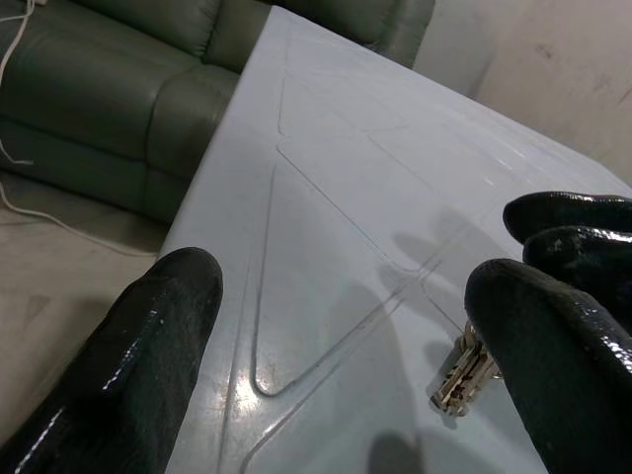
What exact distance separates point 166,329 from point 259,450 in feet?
0.135

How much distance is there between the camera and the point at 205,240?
14.0 cm

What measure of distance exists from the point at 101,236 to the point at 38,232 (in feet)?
0.423

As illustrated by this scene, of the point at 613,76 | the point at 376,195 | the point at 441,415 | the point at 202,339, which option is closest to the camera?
the point at 202,339

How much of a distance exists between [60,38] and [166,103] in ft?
0.850

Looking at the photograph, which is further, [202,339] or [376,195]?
[376,195]

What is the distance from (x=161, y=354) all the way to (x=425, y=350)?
3.93 inches

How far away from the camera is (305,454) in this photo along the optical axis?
95mm

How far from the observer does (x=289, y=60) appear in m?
0.396

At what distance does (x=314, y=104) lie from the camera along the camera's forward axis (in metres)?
0.317

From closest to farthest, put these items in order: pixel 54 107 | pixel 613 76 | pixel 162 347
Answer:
pixel 162 347 < pixel 54 107 < pixel 613 76

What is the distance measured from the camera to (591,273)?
0.109 meters

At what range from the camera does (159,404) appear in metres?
0.068

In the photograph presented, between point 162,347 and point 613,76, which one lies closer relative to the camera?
point 162,347

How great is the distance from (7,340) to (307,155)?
2.746 ft

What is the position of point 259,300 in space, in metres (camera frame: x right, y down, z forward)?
(-0.020, 0.021, 0.128)

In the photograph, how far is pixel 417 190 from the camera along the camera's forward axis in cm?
26.4

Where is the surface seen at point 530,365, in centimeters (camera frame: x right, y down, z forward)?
(4.0, 2.5, 7.6)

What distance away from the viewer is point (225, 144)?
7.97 inches

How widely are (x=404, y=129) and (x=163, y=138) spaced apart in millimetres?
648

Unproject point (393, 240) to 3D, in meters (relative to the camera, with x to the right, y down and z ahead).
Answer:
(0.035, 0.003, 0.196)

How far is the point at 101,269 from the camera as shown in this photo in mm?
910

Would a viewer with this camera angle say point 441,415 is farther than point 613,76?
No
